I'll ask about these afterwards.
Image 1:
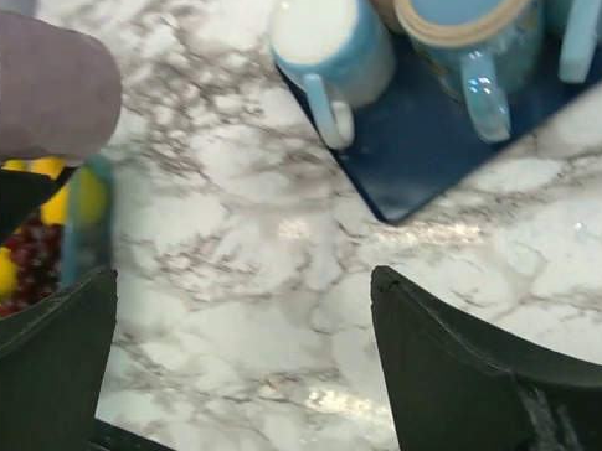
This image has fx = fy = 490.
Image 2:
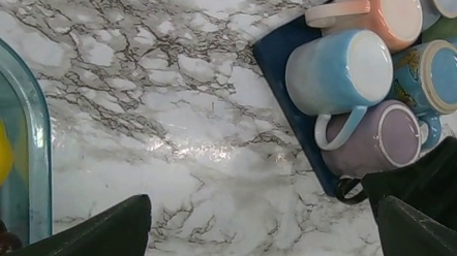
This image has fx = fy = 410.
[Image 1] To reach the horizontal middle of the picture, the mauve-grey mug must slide right.
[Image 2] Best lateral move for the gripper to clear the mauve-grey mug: left.
